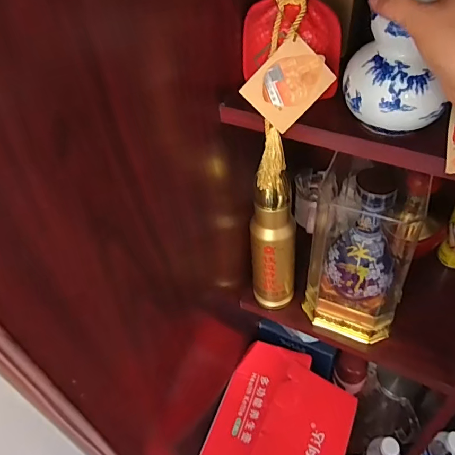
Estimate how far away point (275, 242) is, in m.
0.619
